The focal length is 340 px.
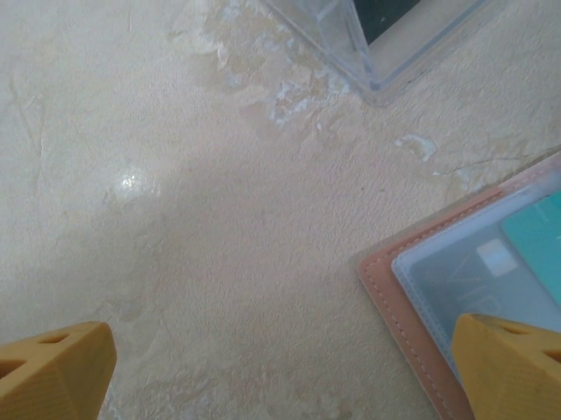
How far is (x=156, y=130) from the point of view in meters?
0.171

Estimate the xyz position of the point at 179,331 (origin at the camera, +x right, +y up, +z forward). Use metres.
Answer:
(-0.042, -0.053, 0.146)

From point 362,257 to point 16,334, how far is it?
0.175m

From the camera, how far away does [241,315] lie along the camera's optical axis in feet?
0.458

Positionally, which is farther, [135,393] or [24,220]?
[24,220]

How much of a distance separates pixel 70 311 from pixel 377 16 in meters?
0.190

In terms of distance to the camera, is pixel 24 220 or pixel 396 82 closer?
pixel 396 82

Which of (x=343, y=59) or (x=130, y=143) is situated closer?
(x=343, y=59)

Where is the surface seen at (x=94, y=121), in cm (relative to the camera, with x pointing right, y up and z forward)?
(-9.9, 4.7, 18.4)

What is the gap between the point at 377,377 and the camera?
12.1cm

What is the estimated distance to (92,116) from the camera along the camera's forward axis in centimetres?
18.5

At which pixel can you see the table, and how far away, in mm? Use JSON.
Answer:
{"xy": [176, 218], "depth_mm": 157}

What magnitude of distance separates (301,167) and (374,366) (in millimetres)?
81

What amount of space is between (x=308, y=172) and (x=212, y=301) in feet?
0.222

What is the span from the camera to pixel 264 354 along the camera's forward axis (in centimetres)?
13.4

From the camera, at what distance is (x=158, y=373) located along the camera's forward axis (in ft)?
0.475

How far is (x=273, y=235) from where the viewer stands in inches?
5.61

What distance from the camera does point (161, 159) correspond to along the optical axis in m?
0.167
